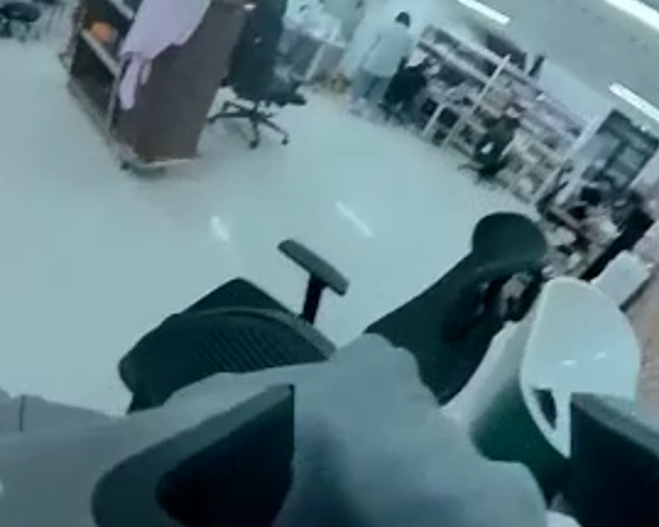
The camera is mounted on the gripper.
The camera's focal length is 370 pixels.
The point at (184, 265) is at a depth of 1.75 metres.
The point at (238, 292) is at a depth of 1.25 metres.
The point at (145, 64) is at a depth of 1.57 metres.
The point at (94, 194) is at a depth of 1.81 metres.
